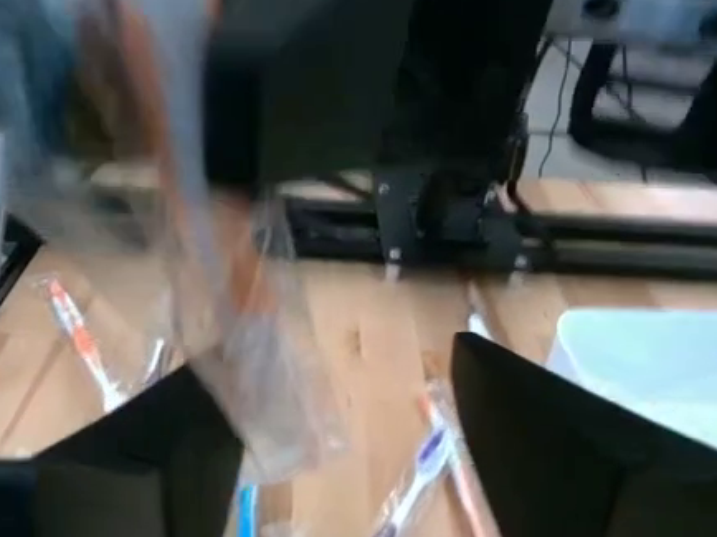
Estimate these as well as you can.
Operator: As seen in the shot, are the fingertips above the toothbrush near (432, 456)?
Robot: Yes.
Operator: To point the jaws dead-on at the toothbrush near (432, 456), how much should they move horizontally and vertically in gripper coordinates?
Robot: Shift 2.7 inches right and 6.6 inches down.
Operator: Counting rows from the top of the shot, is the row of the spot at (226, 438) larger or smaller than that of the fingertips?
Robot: The row number is larger for the spot at (226, 438).
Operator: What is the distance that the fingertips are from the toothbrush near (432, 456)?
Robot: Close to 9.6 inches.
